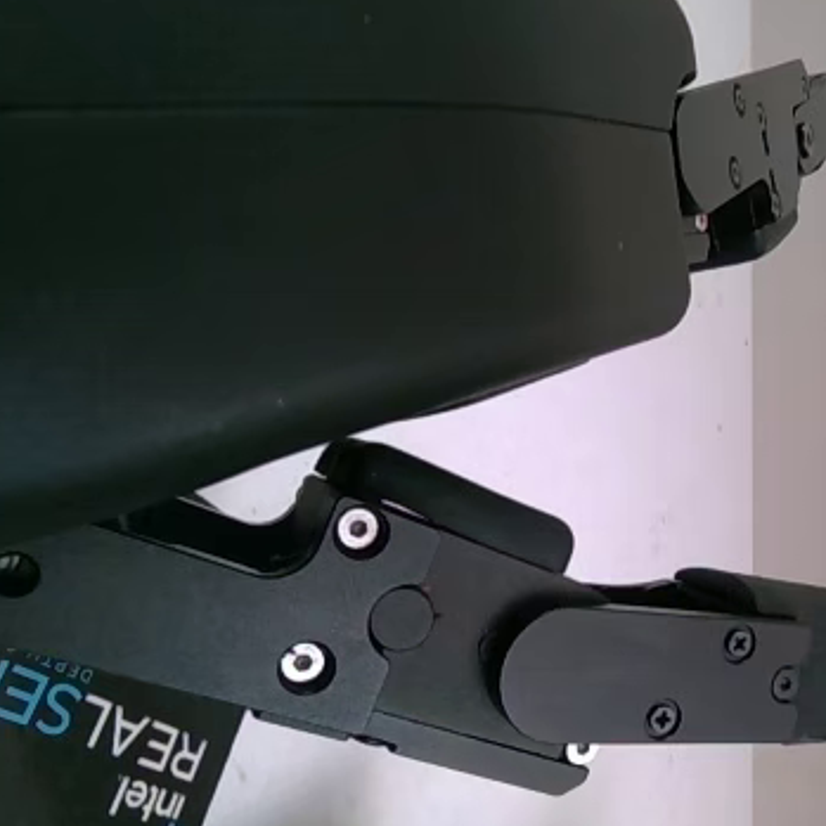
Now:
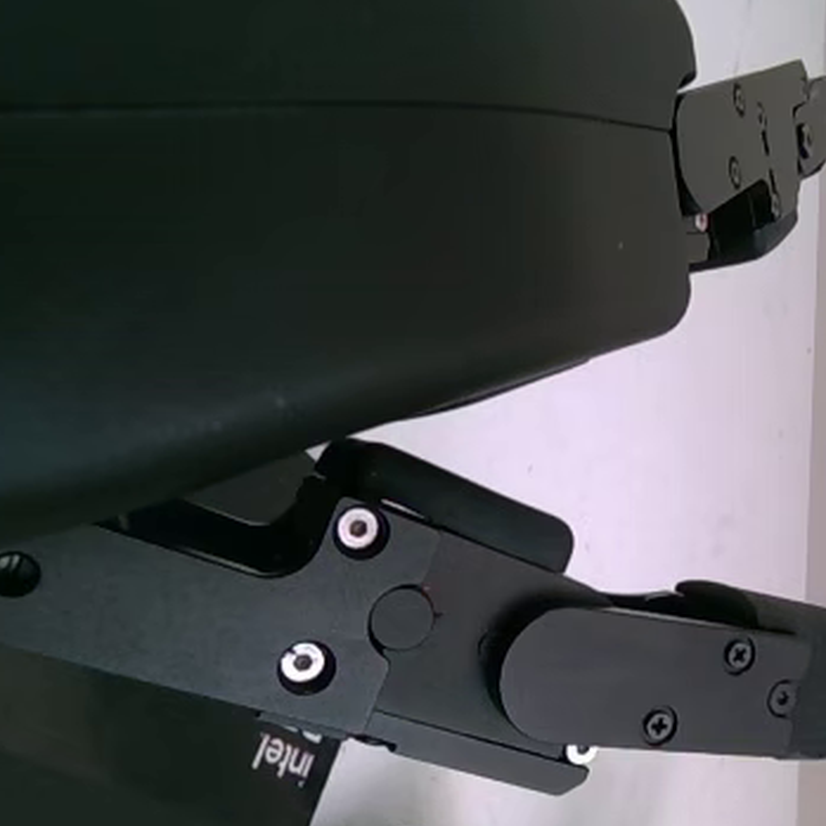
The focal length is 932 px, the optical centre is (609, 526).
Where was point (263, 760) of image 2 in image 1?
[123, 805]
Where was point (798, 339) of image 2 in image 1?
[734, 330]
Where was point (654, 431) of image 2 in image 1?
[581, 430]
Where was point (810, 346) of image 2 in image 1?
[747, 337]
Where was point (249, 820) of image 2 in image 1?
out of view
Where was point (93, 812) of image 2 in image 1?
out of view
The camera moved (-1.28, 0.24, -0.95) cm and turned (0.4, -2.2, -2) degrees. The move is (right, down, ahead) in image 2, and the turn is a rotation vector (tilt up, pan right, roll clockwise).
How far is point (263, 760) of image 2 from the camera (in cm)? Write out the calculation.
In image 1: (123, 805)
Lens distortion: small
With the camera's turn undone = (123, 805) rotated by (-0.4, 2.2, 2) degrees = (157, 790)
Parallax in x = 157 - 263 = -106 px
Pixels from centre = 157 - 609 = -452 px
Depth = (focal length * move right - pixels from centre * move ahead) / parallax = (932 * (-1.28) - (-452) * (-0.95)) / (-106) = (-1192.96 - 429.4) / (-106) = -1622.36 / (-106) = 15.3 cm
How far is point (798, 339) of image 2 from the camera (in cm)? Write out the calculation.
In image 1: (734, 330)
Lens distortion: small
With the camera's turn undone = (734, 330) rotated by (-0.4, 2.2, 2) degrees = (777, 341)
Parallax in x = 777 - 798 = -21 px
Pixels from centre = 777 - 609 = 168 px
Depth = (focal length * move right - pixels from centre * move ahead) / parallax = (932 * (-1.28) - 168 * (-0.95)) / (-21) = (-1192.96 - (-159.6)) / (-21) = -1033.36 / (-21) = 49.2 cm
